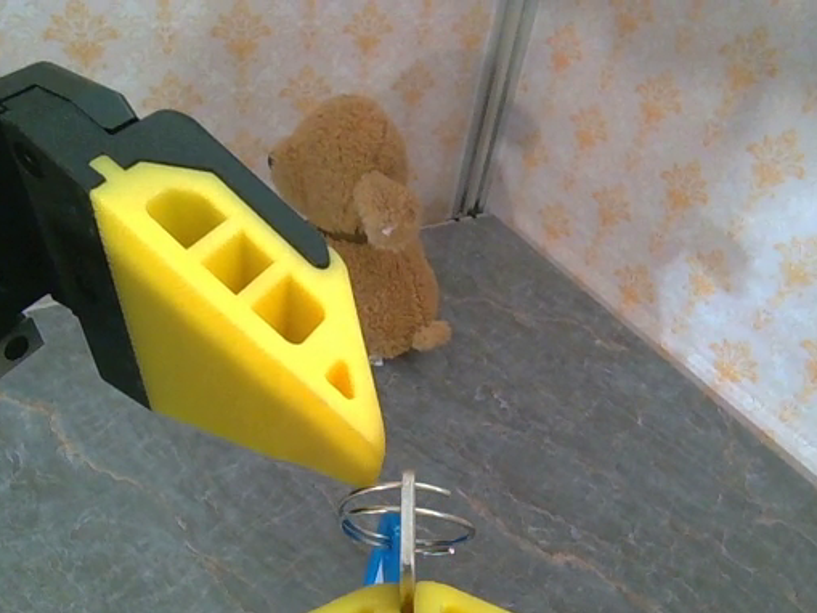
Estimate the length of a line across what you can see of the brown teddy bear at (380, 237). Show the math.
Real size ≈ 22.7 cm
Endpoints: (311, 112), (440, 343)
Size in pixels = √((440 - 311)² + (343 - 112)²) = 265 px
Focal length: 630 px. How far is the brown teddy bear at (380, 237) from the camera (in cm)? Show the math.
Depth = focal length · real size / size in pixels = 630 · 22.7 / 265 = 54.0 cm
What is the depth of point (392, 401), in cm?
58.4
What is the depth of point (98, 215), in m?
0.103
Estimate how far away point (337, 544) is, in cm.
46.9
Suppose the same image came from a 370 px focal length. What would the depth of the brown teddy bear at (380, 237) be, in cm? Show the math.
Depth = focal length · real size / size in pixels = 370 · 22.7 / 265 = 31.7 cm
